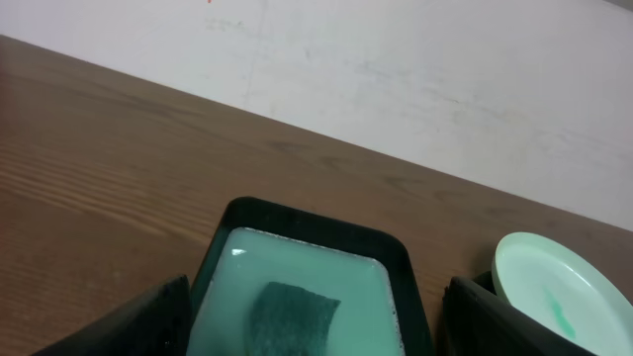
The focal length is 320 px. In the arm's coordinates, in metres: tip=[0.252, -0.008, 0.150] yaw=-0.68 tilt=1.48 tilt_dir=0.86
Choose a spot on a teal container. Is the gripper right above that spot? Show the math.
Teal container: pixel (364, 287)
Where the gripper would land: below the picture
Gap right in the picture ~ 0.098 m
Gap up in the picture ~ 0.149 m
Picture right, in the arm's axes = (cos(yaw), sin(yaw)) = (cos(-0.68), sin(-0.68)) = (0.778, -0.629)
Picture up, in the arm's axes = (-sin(yaw), cos(yaw)) = (0.629, 0.778)
Move = gap right * picture right + gap up * picture up = 0.098 * (0.778, -0.629) + 0.149 * (0.629, 0.778) = (0.170, 0.054) m
New position = tip + move = (0.252, -0.008) + (0.170, 0.054) = (0.422, 0.046) m
Distance to move = sqrt(0.170**2 + 0.054**2) = 0.178 m
Lined up (within 0.02 m)? 0.178 >= 0.02, so no
